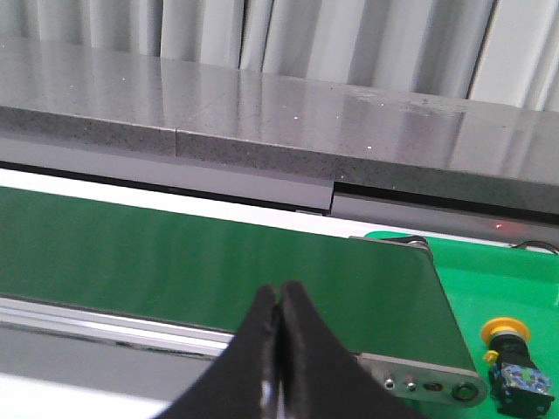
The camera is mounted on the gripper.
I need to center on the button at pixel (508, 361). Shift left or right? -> right
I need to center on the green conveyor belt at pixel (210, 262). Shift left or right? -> left
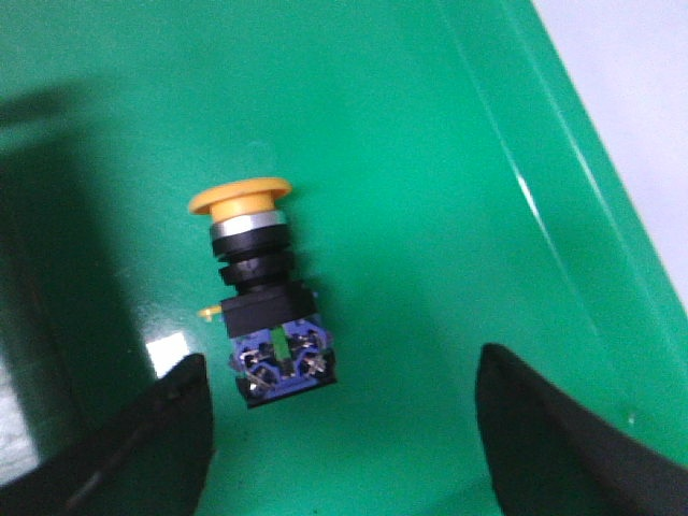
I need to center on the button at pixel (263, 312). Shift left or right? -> left
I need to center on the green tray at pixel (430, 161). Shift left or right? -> right
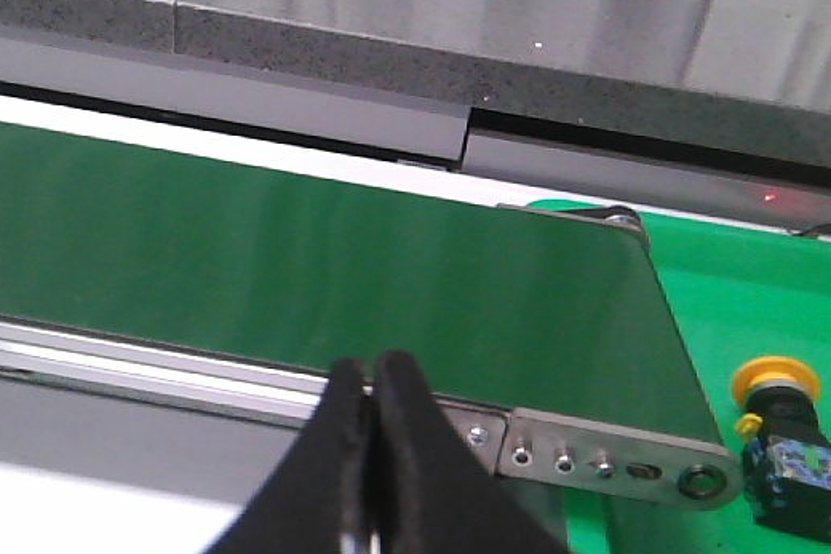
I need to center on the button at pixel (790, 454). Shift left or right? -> right
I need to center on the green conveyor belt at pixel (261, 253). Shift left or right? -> left
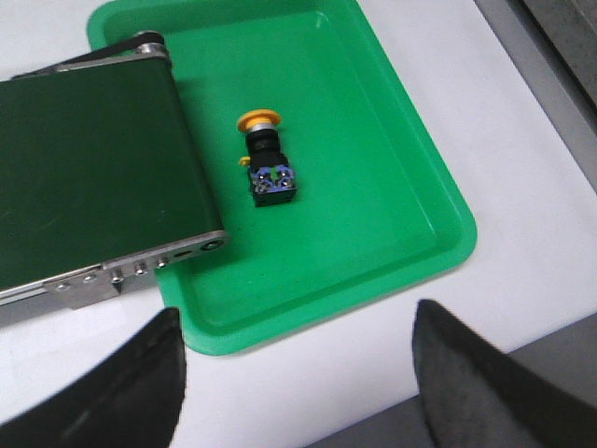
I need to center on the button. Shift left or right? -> left
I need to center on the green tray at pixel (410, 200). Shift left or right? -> right
